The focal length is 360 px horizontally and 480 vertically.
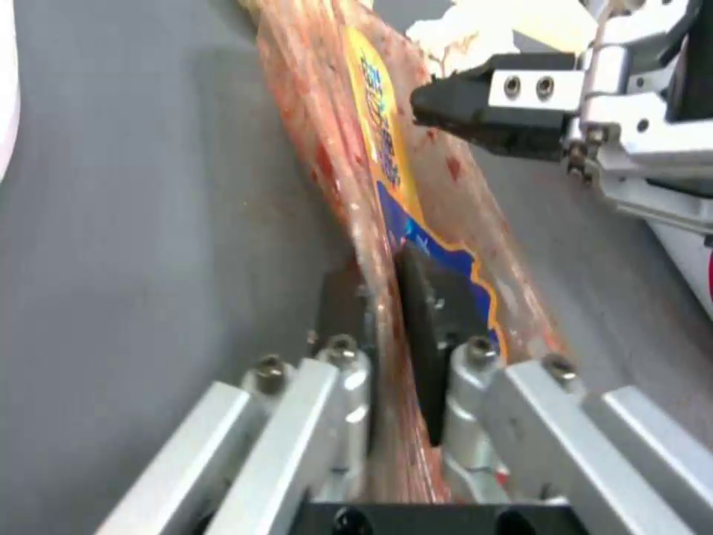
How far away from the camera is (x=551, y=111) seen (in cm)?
12.2

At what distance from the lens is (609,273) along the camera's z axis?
0.24 metres

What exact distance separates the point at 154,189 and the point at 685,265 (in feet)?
1.17

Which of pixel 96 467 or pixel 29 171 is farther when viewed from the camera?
pixel 29 171

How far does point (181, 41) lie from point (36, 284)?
0.361ft

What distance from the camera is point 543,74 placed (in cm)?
12.4

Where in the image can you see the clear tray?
(372, 148)

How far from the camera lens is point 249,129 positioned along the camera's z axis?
164 mm

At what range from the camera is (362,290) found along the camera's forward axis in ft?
0.39

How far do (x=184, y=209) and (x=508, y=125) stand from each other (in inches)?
4.76

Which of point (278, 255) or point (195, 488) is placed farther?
point (278, 255)

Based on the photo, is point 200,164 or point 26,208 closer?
point 26,208

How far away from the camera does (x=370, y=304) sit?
113 millimetres

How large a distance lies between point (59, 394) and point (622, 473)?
0.13 m

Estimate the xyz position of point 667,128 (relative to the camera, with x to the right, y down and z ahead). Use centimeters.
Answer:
(8.5, -2.9, 9.8)

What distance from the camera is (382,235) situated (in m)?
0.13

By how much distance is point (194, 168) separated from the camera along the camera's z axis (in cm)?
14.4

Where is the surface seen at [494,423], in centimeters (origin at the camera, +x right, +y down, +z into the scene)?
(3.3, 2.8, 8.6)
